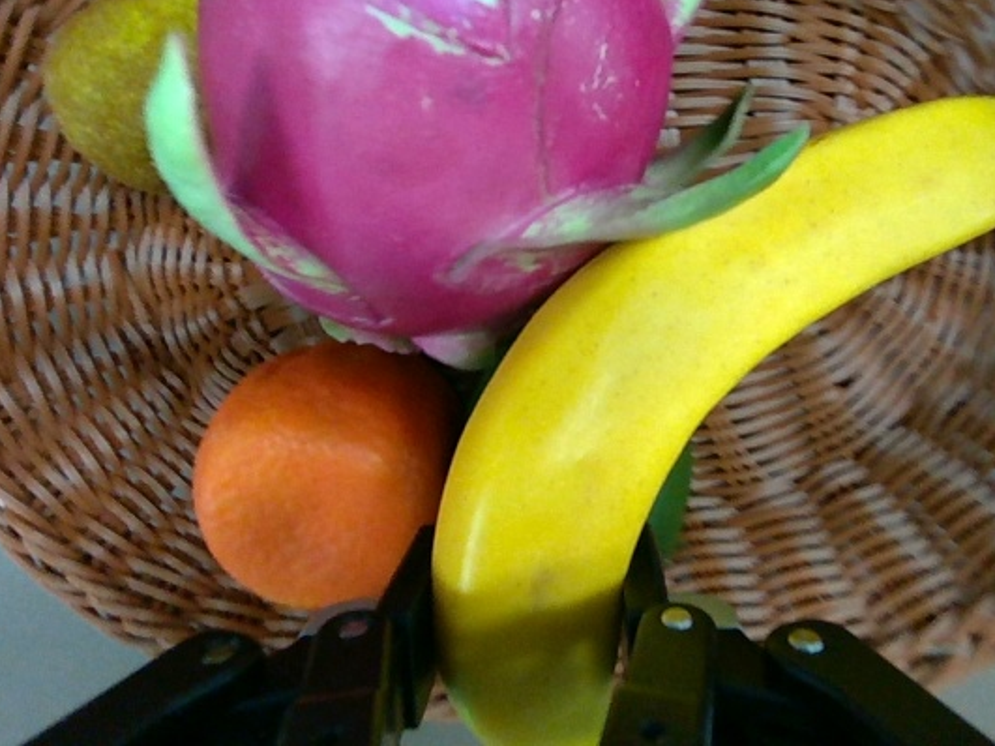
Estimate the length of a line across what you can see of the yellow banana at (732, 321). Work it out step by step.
Physical size ≈ 14.4 cm
Endpoints: (444, 677), (906, 108)
Size in pixels = √((906 − 444)² + (677 − 108)²) = 733 px
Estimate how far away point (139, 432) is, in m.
0.236
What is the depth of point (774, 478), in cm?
23.1
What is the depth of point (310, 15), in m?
0.104
